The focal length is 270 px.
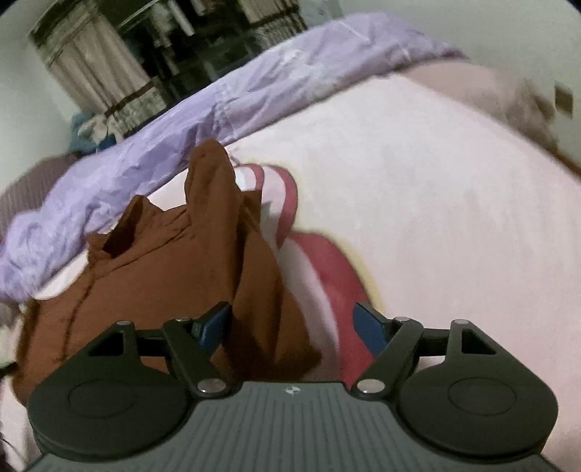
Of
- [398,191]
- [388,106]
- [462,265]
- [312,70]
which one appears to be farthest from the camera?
[312,70]

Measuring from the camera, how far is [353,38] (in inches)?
20.96

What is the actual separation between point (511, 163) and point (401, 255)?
14.8cm

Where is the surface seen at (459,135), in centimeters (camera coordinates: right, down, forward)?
(17.7, -11.6, 23.4)

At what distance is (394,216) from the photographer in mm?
208

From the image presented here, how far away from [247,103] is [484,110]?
0.414 meters

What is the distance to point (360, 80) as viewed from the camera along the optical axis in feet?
1.408

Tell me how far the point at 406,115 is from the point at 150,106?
2359 millimetres

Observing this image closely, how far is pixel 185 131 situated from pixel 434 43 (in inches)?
22.57

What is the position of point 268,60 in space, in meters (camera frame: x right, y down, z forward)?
(-0.065, -0.473, 0.580)

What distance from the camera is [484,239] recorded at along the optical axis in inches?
6.18

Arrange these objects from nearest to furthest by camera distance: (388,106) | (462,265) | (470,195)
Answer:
(462,265) → (470,195) → (388,106)

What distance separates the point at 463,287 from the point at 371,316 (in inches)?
3.20

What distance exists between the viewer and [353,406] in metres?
0.050

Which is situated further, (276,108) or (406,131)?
(276,108)

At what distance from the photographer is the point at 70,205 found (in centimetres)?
71.8

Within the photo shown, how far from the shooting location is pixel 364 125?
322mm

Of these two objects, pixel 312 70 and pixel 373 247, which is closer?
pixel 373 247

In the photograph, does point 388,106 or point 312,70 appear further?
point 312,70

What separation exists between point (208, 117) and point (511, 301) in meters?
0.551

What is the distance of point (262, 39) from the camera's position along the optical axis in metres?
1.824

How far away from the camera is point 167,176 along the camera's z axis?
52.6 cm

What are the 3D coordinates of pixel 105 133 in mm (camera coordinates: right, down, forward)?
(-1699, -999, 1862)
